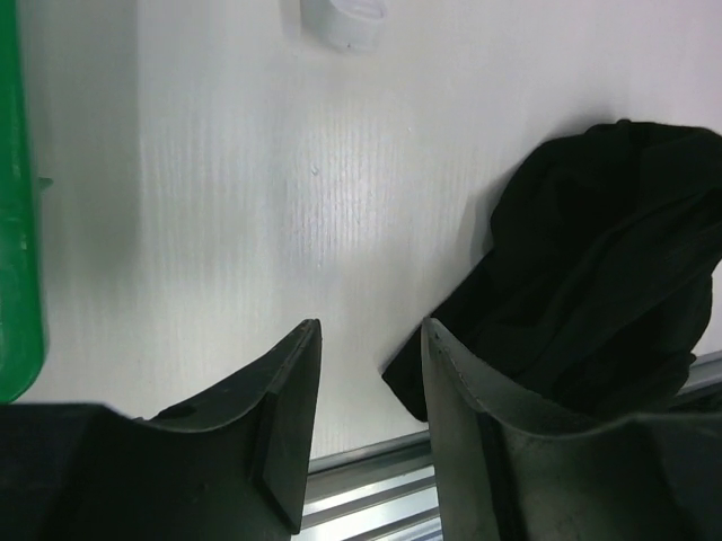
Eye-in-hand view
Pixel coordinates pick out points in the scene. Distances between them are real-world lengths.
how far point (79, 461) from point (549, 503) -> ~5 cm.
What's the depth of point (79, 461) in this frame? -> ~3 cm.
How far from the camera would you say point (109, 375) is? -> ~20 cm.
